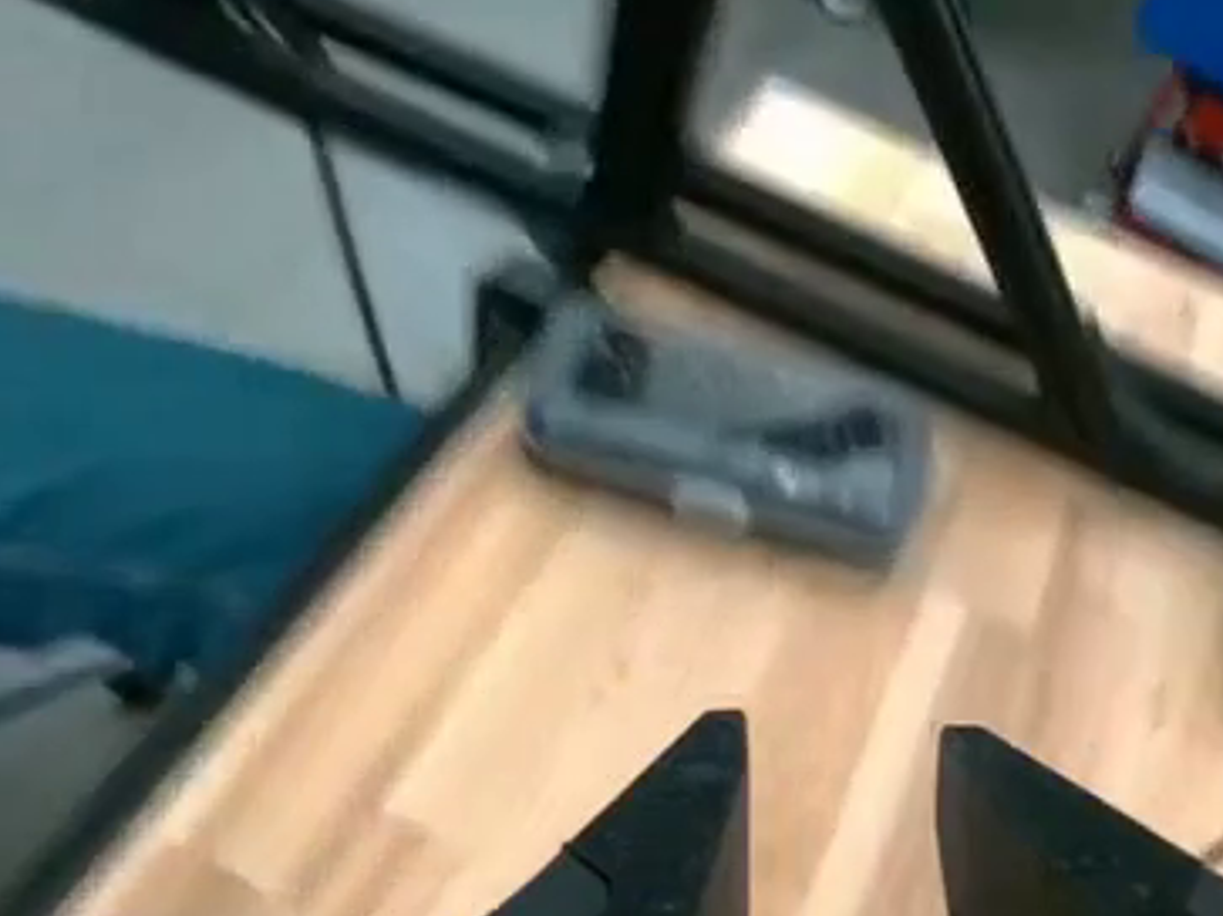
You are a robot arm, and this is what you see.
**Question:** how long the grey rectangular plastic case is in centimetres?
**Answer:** 15.8 cm

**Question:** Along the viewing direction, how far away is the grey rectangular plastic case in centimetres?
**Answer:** 41.2 cm

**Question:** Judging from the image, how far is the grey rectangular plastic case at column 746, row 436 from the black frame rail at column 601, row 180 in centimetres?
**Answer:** 14.1 cm

